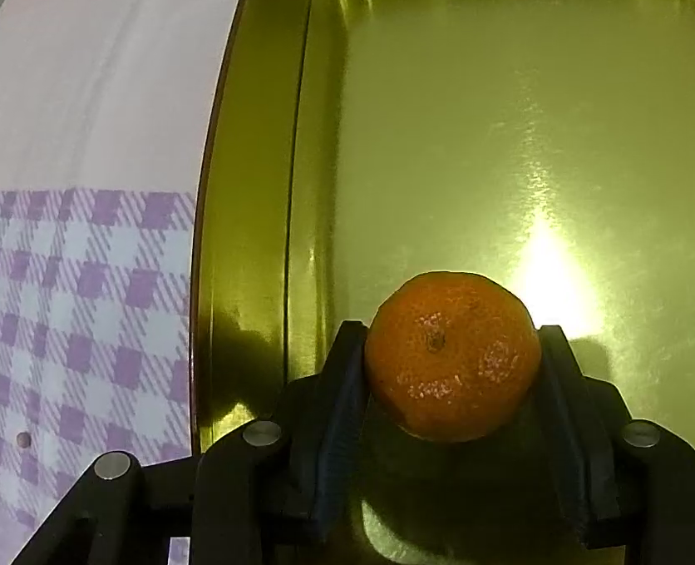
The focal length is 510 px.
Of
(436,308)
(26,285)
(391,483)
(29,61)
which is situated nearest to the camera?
(436,308)

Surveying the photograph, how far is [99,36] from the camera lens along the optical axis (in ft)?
0.650

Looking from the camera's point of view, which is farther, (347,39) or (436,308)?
(347,39)

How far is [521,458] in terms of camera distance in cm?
11.8

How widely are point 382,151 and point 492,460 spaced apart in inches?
3.56

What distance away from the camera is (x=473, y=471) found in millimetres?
121

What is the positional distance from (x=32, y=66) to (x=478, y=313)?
0.250 m

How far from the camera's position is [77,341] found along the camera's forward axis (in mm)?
163

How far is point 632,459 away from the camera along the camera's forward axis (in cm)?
6.8

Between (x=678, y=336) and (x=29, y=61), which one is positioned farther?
(x=29, y=61)

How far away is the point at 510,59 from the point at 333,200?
69 mm

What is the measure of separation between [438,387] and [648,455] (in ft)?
0.138

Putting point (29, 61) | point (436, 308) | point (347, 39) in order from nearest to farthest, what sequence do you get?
point (436, 308) → point (347, 39) → point (29, 61)

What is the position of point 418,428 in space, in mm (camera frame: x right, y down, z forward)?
(14, 30, 102)

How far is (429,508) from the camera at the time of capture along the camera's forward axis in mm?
122

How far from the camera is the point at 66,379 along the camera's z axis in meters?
0.162

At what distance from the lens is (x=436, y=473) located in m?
0.123

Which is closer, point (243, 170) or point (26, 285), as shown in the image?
point (243, 170)

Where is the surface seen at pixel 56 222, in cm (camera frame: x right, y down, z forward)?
(-11.6, -1.8, 17.8)

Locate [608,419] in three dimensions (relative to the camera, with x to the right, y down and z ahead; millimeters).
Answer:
(43, 25, 78)

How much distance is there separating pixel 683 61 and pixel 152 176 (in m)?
0.181

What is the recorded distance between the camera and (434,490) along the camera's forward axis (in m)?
0.123

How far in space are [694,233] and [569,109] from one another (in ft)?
0.169
